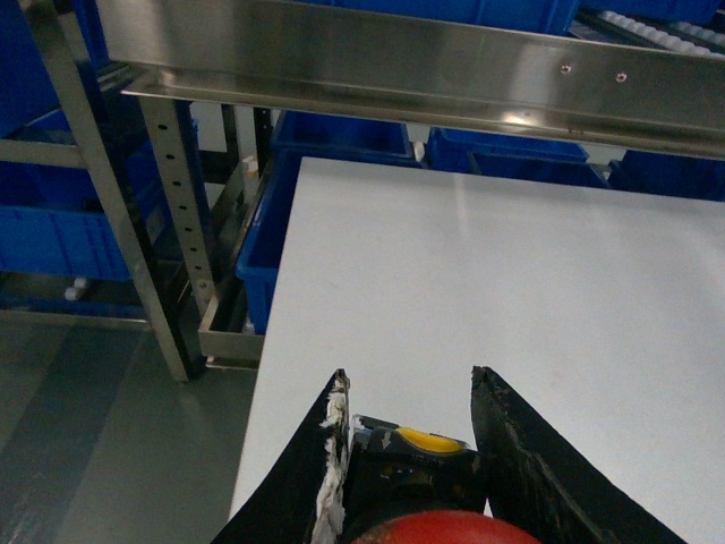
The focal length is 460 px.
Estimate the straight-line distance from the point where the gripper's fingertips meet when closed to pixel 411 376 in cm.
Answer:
27.9

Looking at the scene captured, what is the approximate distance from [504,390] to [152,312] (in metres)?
0.947

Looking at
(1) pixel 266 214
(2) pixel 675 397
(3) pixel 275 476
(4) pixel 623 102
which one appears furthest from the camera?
(1) pixel 266 214

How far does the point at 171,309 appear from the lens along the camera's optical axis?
94.0 cm

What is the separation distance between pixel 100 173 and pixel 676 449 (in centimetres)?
75.8

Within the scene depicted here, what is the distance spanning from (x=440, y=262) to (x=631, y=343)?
0.194 meters

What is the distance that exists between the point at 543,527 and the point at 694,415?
0.403 meters

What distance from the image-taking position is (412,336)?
1.315 ft

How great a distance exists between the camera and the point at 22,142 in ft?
1.992

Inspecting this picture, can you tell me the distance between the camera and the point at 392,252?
0.467 meters

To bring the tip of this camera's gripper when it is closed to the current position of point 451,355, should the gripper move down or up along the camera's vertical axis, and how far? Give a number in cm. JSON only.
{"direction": "down", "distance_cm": 3.8}

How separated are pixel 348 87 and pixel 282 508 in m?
0.447

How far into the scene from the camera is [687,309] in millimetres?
464

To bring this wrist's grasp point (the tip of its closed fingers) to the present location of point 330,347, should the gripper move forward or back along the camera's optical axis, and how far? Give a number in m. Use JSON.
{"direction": "forward", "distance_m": 0.284}

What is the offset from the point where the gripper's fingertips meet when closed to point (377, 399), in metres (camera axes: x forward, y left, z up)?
(0.256, 0.005, -0.066)

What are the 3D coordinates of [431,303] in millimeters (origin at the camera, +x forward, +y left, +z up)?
(429, -55, -17)

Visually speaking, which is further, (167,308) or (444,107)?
(167,308)

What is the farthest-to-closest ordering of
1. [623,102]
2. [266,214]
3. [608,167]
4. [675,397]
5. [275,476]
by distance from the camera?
[608,167] > [266,214] > [623,102] > [675,397] > [275,476]

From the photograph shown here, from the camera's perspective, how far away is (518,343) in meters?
0.409

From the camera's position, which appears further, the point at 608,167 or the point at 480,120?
the point at 608,167

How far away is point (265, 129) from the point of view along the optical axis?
132.6cm

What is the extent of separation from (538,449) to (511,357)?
0.342 m

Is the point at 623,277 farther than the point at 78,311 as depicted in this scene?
No

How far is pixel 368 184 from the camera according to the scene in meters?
0.537

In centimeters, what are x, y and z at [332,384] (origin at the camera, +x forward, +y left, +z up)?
(9.0, 0.8, -2.0)

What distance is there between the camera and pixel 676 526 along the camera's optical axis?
1.044 feet

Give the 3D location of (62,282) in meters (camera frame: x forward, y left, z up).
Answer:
(1.055, 0.716, 0.006)
